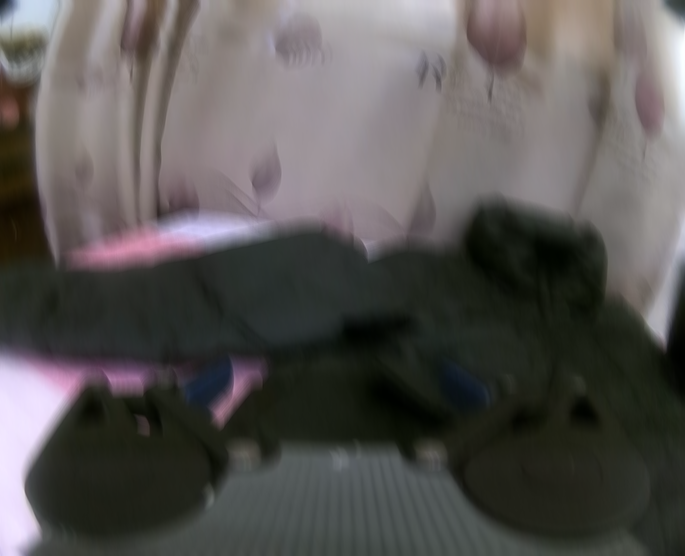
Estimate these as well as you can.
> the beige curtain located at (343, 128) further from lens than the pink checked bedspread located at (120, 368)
yes
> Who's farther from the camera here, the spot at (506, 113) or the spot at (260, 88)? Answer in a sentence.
The spot at (260, 88) is the farther one.
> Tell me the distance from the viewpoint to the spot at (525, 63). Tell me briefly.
11 in from the camera.
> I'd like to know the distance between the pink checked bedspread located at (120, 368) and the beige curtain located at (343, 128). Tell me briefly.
Around 16 in, point to point.
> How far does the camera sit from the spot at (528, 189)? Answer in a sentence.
It's roughly 15 in from the lens.
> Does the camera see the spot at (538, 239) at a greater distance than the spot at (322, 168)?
no
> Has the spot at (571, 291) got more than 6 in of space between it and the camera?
yes
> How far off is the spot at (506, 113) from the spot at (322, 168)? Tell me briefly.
Roughly 11 in in a straight line.
